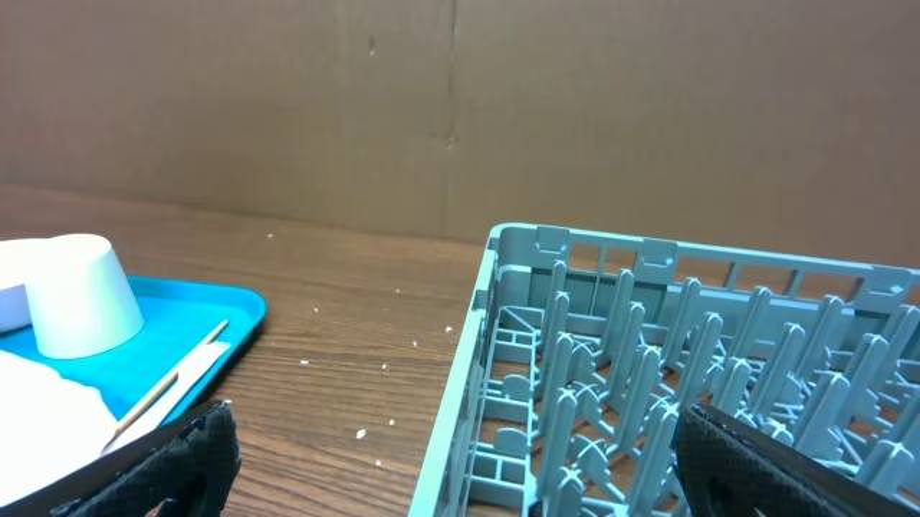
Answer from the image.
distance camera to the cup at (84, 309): 37.2 centimetres.
